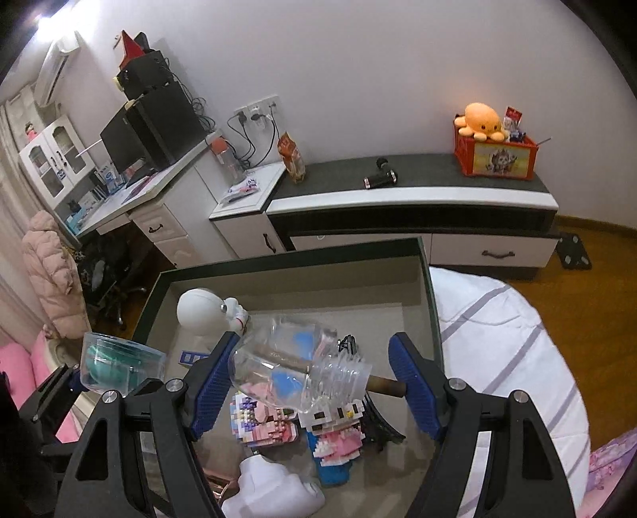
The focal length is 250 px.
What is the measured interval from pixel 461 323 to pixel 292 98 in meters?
1.085

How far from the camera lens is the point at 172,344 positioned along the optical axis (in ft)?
0.808

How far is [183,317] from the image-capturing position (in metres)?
0.182

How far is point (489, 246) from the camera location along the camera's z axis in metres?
0.761

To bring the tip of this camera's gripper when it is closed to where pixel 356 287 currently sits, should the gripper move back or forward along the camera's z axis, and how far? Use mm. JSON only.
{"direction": "forward", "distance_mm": 78}

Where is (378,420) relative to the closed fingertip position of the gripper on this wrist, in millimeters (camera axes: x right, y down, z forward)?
(42, 60, 7)

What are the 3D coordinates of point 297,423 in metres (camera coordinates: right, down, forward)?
(-0.011, 0.106, 0.150)

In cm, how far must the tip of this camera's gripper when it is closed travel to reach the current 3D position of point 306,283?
9.3

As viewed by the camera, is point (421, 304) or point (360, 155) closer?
point (421, 304)

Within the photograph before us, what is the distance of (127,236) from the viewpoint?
1627 mm

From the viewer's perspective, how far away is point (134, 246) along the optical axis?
1.705 m

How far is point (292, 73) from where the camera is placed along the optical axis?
0.773m

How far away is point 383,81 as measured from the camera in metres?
0.721

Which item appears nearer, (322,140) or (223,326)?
(223,326)

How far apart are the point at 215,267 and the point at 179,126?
1053mm

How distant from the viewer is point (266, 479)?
0.108 metres

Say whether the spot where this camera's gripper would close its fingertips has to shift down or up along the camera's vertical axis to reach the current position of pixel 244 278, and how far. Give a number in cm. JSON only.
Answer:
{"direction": "up", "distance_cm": 3.1}

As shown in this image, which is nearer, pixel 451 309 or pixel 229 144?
pixel 451 309

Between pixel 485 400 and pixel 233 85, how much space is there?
1.274 metres

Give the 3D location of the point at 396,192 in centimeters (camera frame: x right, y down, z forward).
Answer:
(28.7, -28.1, 79.0)

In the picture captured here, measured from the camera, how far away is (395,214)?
799 mm

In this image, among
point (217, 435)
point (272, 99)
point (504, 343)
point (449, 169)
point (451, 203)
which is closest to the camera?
point (504, 343)

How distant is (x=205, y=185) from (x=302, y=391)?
114.3 cm

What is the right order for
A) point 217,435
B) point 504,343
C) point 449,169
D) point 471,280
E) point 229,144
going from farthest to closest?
point 229,144
point 449,169
point 471,280
point 217,435
point 504,343

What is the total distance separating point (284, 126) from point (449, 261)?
37.01 inches

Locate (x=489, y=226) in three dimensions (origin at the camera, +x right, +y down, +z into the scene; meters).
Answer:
(0.629, -0.166, 0.706)

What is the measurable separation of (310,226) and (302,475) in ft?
2.919
